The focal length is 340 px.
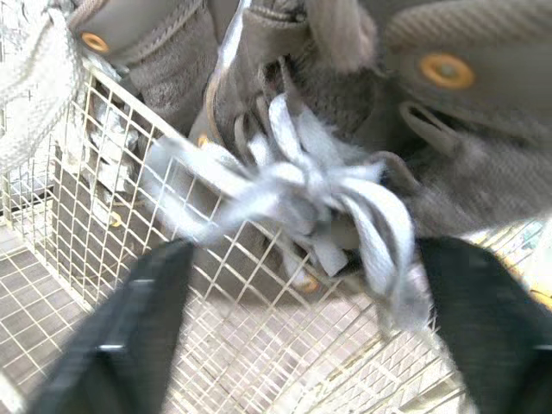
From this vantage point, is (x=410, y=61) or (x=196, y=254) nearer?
(x=410, y=61)

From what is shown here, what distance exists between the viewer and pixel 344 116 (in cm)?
8.6

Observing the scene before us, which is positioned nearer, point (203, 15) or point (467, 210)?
point (467, 210)

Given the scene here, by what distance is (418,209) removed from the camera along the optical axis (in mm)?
82

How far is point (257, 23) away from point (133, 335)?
7.2cm

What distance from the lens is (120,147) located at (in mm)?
159

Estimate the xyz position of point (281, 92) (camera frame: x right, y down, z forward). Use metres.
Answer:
(0.002, -0.031, 0.091)

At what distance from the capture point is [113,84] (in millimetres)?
140

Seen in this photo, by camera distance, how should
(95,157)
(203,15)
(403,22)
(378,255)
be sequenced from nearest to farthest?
(403,22)
(378,255)
(203,15)
(95,157)

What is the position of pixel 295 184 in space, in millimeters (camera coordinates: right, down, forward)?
(5, -6, 87)

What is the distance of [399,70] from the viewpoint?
0.219 ft

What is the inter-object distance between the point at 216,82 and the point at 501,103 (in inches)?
3.43

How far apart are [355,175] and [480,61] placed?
0.114 feet

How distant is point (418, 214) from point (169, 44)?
4.10 inches

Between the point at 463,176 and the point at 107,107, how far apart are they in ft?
0.481

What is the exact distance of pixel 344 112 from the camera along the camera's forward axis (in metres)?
0.086

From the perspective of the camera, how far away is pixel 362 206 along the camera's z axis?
3.18 inches

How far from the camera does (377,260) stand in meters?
0.083

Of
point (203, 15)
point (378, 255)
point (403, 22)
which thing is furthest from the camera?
point (203, 15)

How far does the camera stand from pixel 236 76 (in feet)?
0.328

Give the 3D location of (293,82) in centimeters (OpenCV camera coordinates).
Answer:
(0.5, -3.3, 8.7)

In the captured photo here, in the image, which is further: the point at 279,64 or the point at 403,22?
the point at 279,64

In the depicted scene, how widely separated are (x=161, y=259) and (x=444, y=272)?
7.1 cm
